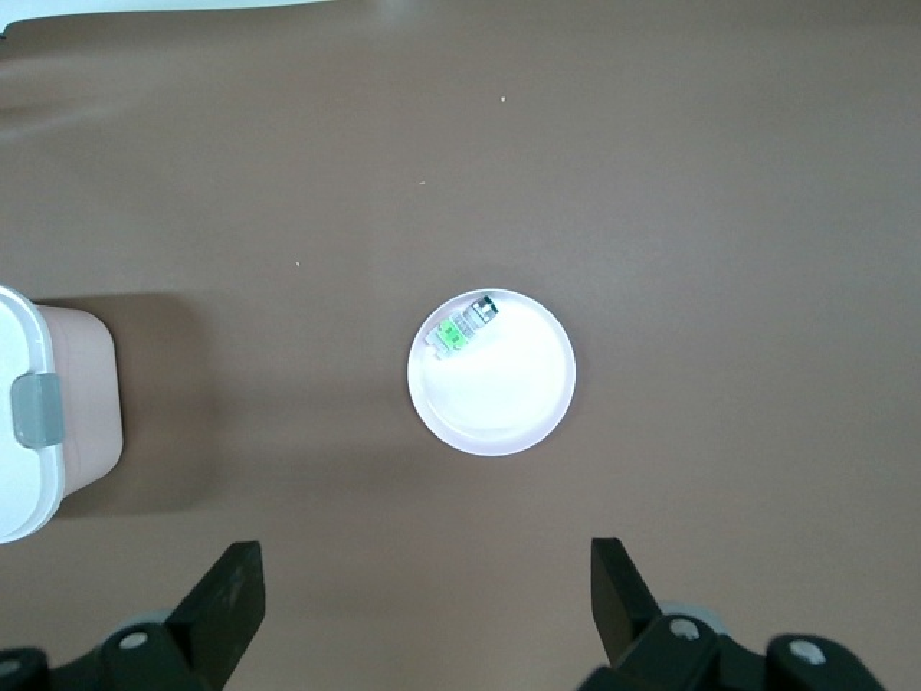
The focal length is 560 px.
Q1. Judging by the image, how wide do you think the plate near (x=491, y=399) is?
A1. Approximately 18.5 centimeters

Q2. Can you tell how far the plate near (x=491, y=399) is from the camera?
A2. Approximately 62.9 centimeters

